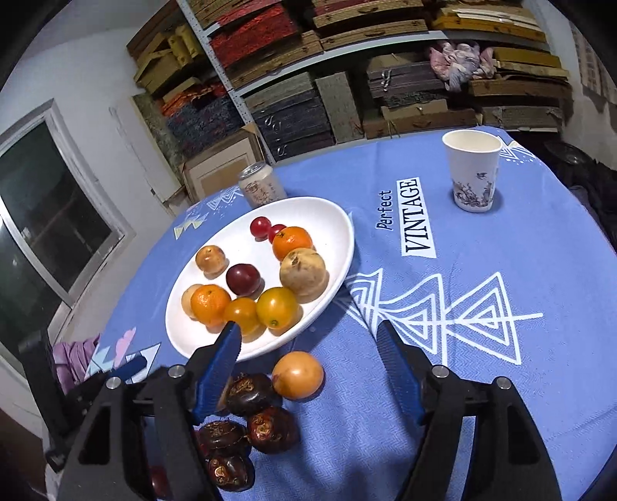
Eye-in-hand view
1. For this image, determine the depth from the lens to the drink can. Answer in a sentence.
I'd say 35.1 cm.
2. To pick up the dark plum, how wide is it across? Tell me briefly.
Around 3.7 cm across.
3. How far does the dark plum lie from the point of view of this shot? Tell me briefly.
Depth: 24.4 cm.
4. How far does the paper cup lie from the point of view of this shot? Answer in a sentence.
It's 18.9 cm away.
